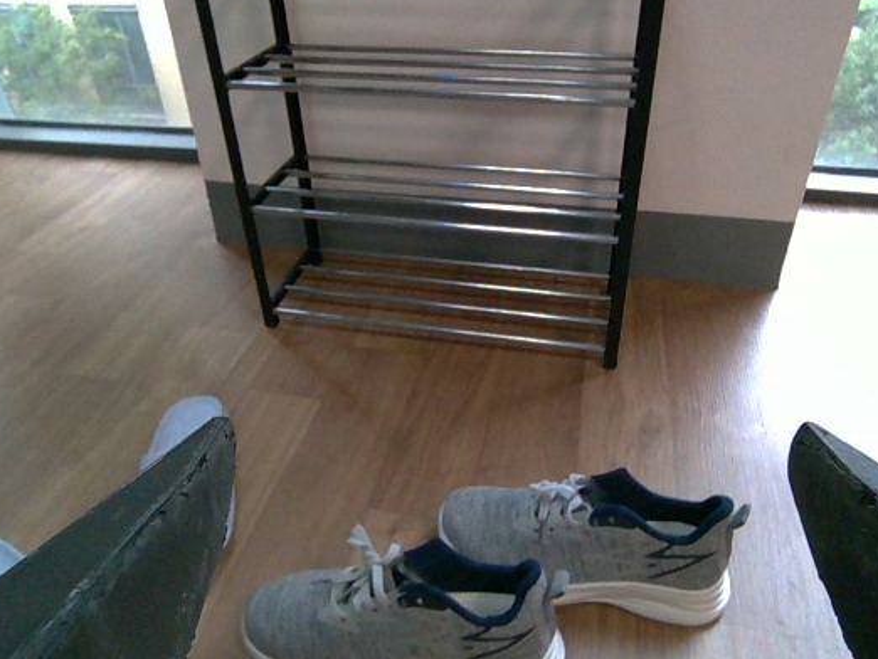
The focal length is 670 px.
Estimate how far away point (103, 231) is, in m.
1.261
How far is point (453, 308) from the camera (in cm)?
101.1
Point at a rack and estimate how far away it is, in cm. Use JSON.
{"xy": [555, 306], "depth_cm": 102.5}
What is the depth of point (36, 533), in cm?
69.7
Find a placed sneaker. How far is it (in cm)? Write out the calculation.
Position in the image: (646, 552)
Edges: (441, 512), (727, 559)
Apparent size = sqrt((727 - 441)^2 + (559 - 512)^2) = 290 px
Real size: about 25.5 cm
Distance from the camera = focal length * real size / apparent size = 670 * 25.5 / 290 = 58.9 cm
